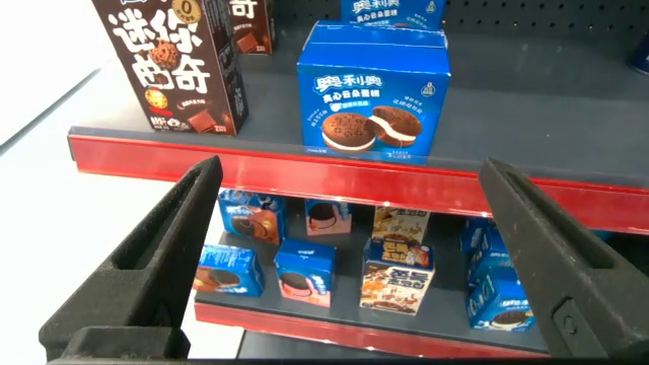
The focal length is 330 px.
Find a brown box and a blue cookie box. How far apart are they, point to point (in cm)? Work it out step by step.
Brown box: at (169, 34), depth: about 27.3 cm
Blue cookie box: at (357, 76), depth: about 24.9 cm
Offset in the image plane: about 15.8 cm
Depth offset = 27.3 - 24.9 = 2.4 cm
Straight-line distance = sqrt(offset in the image plane^2 + depth offset^2) = sqrt(15.8^2 + 2.4^2) = 16.0 cm
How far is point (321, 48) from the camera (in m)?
0.262
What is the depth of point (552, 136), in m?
0.319
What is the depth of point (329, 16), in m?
0.497
